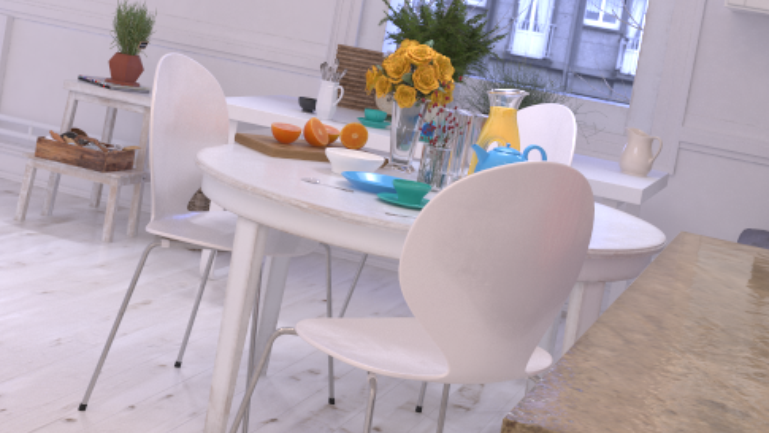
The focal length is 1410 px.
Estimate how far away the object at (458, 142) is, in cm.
361.2
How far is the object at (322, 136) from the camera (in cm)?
371.3
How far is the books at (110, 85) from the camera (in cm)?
552.7
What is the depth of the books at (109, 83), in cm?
552.7
